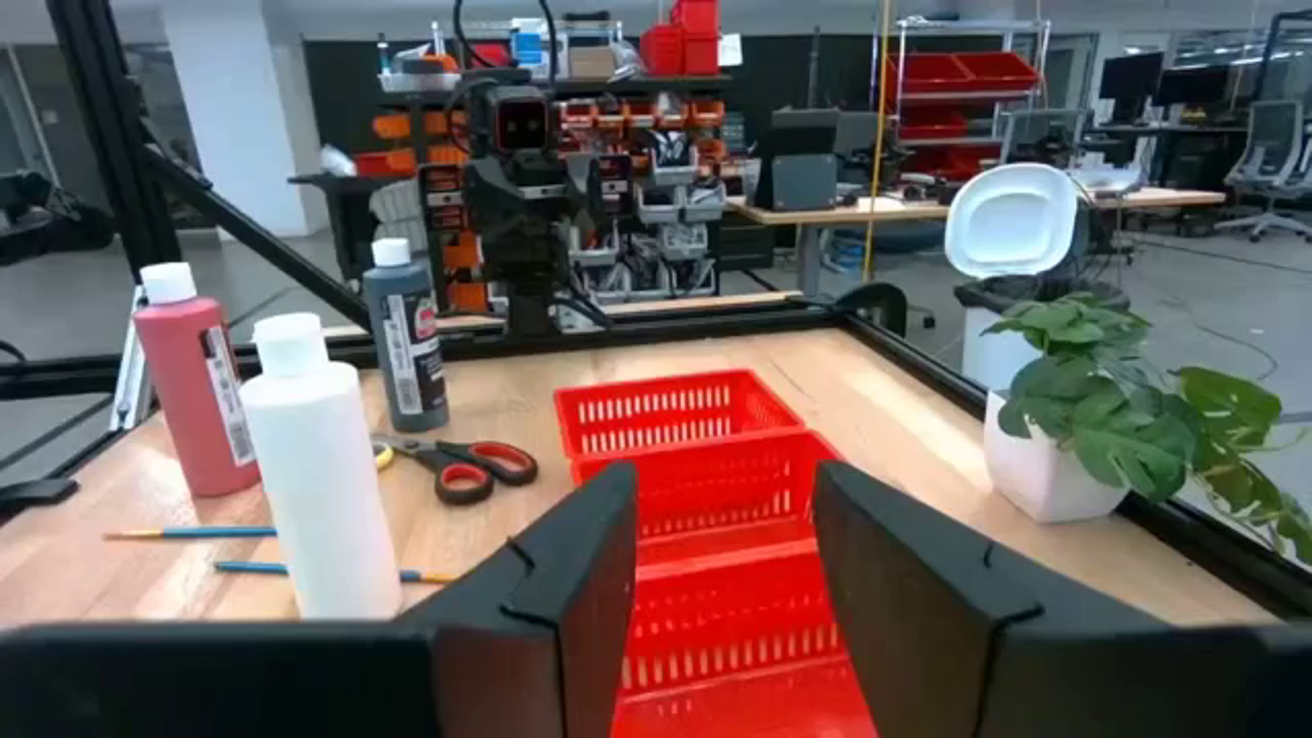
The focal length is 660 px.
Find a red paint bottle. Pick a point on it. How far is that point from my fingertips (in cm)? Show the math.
Where the fingertips would meet: at (724, 485), depth ≈ 10.9 cm
Red paint bottle: at (179, 324), depth ≈ 43.2 cm
Forward = object depth − fingertip depth = 43.2 − 10.9 = 32.3 cm
Right of the fingertips ≈ -32.8 cm
Down from the fingertips ≈ -5.0 cm
Distance = √(forward² + right² + down²) = √(32.3² + (-32.8)² + (-5.0)²) = 46.3 cm
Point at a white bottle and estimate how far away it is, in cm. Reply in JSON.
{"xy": [302, 400], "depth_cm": 28.8}
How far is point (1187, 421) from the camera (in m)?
0.337
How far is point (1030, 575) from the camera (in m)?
0.066
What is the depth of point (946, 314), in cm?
344.7
